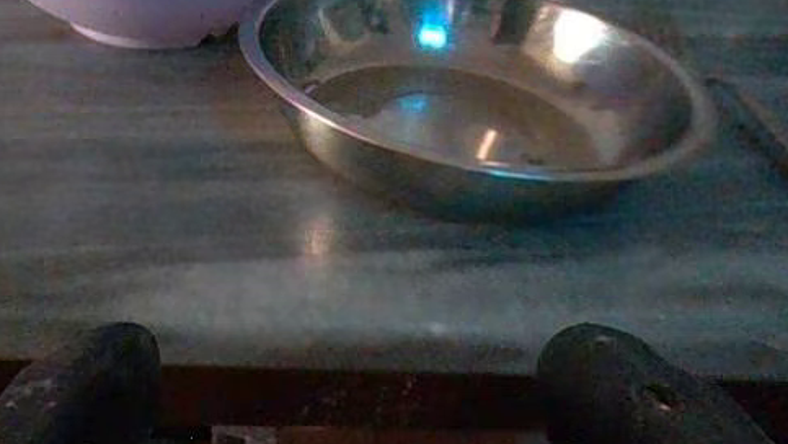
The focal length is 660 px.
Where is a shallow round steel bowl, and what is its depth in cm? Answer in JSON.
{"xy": [465, 100], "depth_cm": 23.9}
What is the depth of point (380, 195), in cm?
19.2
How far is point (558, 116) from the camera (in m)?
0.236
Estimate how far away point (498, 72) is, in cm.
25.0
